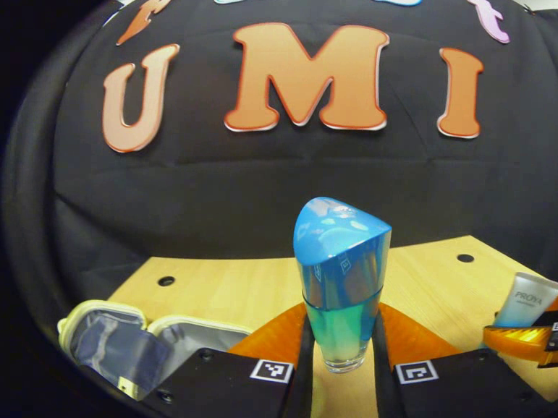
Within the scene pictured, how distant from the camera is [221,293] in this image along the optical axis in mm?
554

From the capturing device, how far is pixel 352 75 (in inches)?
17.66

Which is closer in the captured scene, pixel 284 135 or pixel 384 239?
pixel 384 239

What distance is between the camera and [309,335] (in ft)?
0.340

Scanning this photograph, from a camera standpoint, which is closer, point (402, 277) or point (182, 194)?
point (402, 277)

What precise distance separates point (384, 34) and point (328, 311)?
0.670 meters

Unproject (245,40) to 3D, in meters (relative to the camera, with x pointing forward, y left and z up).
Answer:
(0.425, 0.124, 0.458)

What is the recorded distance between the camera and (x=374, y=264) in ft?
0.271

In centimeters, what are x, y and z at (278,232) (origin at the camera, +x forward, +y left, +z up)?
(65.8, 0.4, -7.5)

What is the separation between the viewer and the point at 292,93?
1.581 feet

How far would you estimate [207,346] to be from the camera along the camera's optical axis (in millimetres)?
341

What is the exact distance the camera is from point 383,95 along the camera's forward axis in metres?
0.466

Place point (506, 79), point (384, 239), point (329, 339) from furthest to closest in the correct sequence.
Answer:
point (506, 79)
point (329, 339)
point (384, 239)

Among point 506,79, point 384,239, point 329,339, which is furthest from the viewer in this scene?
point 506,79

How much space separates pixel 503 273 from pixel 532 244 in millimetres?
492

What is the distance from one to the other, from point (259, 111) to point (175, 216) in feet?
1.357

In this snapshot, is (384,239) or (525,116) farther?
(525,116)

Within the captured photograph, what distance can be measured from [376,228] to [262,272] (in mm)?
599

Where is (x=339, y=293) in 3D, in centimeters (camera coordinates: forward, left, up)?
(8.6, -2.2, -3.9)

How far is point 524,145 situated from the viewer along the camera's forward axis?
45.6 centimetres

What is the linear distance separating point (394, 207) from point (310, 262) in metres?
0.612

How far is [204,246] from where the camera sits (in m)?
0.703

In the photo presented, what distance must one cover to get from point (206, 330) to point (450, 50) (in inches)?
37.64
